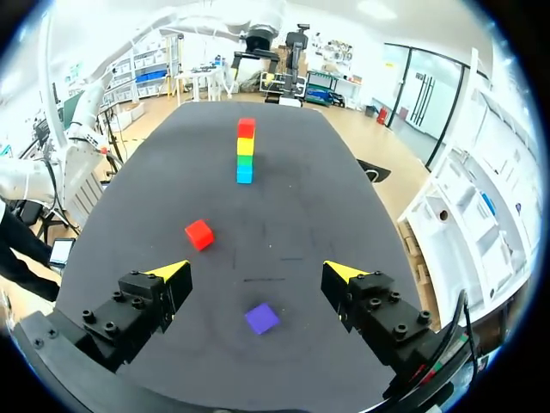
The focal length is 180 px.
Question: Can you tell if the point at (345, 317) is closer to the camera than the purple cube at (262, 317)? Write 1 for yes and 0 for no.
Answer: 1

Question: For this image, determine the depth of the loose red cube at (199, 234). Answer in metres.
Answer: 0.248

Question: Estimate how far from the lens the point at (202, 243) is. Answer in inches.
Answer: 10.0

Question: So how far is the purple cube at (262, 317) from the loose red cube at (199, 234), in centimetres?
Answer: 14.3

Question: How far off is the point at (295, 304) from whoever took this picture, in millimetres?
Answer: 218

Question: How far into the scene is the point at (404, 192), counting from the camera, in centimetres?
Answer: 175.1

